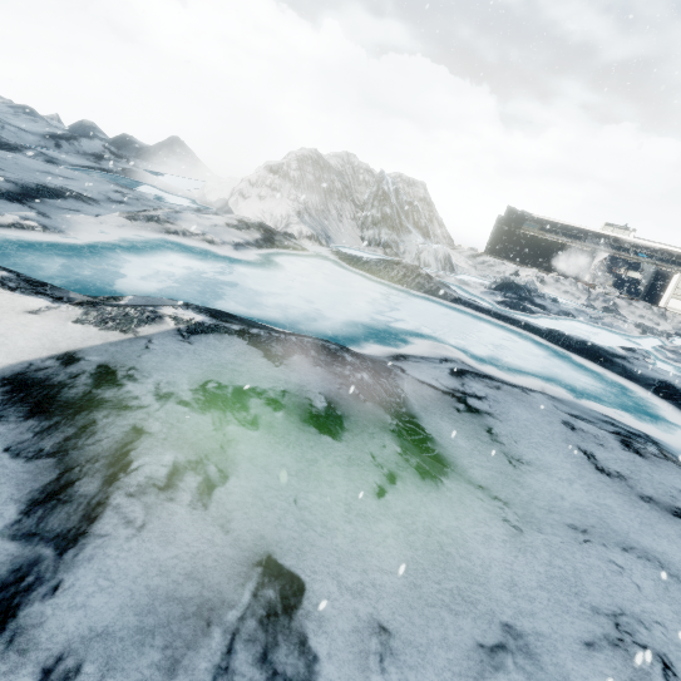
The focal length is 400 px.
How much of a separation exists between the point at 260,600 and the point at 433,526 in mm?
1950

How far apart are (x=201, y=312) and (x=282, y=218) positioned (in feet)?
55.3

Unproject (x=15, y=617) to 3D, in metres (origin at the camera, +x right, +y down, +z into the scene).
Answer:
(-1.86, 1.58, 2.38)

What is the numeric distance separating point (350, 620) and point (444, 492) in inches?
80.4

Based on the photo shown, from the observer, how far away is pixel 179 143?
162 feet

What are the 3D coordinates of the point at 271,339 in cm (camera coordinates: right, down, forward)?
(-101, -3, 587)

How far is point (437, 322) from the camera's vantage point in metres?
13.9

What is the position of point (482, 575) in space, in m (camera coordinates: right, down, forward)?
(1.25, 2.07, 3.71)

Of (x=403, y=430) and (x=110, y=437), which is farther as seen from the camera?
(x=403, y=430)

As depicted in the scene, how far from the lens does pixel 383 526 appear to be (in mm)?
3848

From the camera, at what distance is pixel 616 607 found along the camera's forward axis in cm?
381

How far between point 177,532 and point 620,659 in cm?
354

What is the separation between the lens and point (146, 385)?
4312mm

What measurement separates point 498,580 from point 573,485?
2.70m

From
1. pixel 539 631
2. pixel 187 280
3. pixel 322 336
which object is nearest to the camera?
pixel 539 631

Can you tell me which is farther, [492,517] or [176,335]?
[176,335]

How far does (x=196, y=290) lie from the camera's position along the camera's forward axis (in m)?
10.5

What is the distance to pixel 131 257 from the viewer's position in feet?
37.3

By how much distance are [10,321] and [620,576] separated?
7.38 metres

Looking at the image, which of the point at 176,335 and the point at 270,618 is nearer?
the point at 270,618

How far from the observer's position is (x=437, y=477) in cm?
480

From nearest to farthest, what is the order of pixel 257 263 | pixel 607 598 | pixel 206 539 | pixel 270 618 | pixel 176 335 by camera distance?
pixel 270 618, pixel 206 539, pixel 607 598, pixel 176 335, pixel 257 263

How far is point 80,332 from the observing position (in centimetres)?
502
